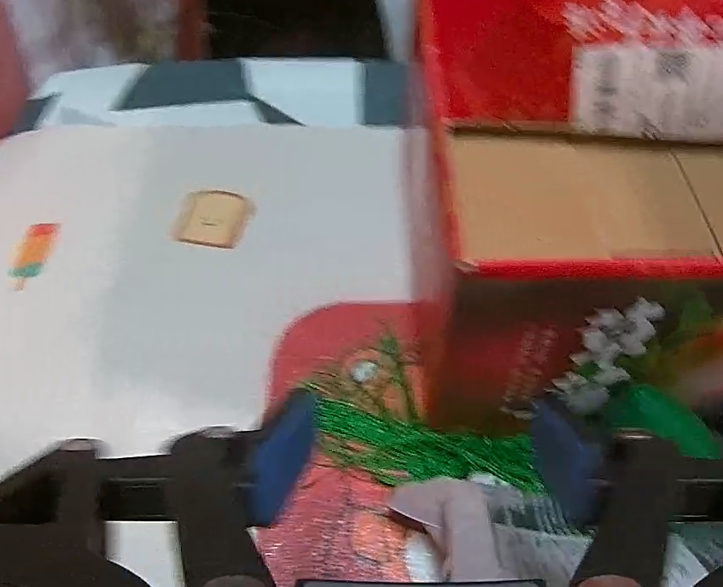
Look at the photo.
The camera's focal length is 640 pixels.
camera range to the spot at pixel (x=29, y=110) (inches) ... 18
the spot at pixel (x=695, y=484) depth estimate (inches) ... 3
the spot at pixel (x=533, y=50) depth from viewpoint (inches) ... 14
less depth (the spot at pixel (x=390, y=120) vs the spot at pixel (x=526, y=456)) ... spot at pixel (x=526, y=456)
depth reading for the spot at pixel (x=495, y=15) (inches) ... 13
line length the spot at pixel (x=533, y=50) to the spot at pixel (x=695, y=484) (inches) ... 13
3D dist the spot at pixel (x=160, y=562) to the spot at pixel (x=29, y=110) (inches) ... 15
